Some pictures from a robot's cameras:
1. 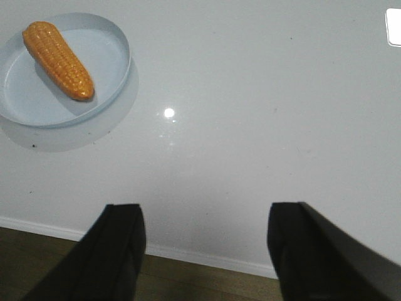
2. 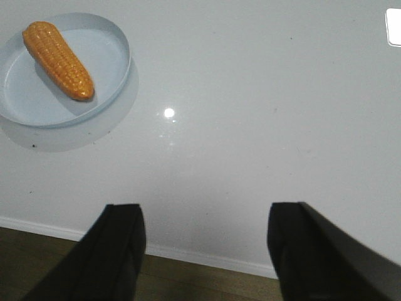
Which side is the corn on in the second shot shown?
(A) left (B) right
(A)
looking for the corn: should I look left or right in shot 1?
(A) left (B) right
(A)
